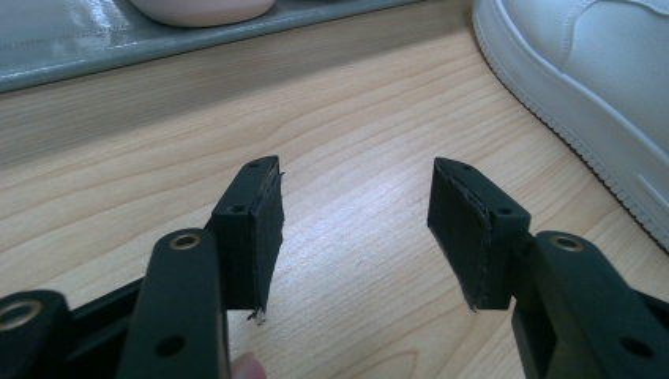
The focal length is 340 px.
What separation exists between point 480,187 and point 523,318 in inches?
1.31

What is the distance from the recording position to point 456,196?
3.70 inches

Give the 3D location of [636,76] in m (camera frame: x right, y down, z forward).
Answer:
(0.168, -0.063, 0.189)

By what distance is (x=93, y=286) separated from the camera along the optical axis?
0.13m

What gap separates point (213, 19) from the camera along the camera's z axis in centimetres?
19.2

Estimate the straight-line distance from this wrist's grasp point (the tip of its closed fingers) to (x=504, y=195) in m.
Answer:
0.04

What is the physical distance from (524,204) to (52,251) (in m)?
0.22

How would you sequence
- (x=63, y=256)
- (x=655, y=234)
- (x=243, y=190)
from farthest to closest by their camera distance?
1. (x=655, y=234)
2. (x=63, y=256)
3. (x=243, y=190)

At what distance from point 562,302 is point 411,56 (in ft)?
0.72

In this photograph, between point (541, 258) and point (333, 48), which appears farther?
point (333, 48)

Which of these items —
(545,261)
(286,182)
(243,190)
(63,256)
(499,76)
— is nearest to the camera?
(545,261)

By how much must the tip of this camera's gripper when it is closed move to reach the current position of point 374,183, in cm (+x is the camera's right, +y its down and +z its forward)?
(1.6, 0.2, 7.0)

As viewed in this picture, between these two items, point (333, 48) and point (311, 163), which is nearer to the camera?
point (311, 163)

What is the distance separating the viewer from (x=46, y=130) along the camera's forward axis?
0.15m

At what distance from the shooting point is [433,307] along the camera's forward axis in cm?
14.9

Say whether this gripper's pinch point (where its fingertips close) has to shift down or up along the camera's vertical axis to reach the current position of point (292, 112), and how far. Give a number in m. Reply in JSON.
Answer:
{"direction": "up", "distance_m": 0.038}

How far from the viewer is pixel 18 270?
0.12 m

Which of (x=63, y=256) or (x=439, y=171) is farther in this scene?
(x=63, y=256)

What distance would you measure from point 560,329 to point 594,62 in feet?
0.69

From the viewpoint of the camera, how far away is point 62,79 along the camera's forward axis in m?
0.17

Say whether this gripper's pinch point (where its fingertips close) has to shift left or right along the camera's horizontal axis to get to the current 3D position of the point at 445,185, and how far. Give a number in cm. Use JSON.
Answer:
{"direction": "right", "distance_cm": 2.8}

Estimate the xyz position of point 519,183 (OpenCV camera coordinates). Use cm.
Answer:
(10.9, -0.3, 20.0)

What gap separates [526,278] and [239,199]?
0.222 ft

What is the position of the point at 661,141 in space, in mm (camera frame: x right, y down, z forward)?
(176, -26, 183)

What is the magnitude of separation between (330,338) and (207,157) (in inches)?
3.96

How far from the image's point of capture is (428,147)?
0.20 metres

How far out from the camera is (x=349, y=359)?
13.1cm
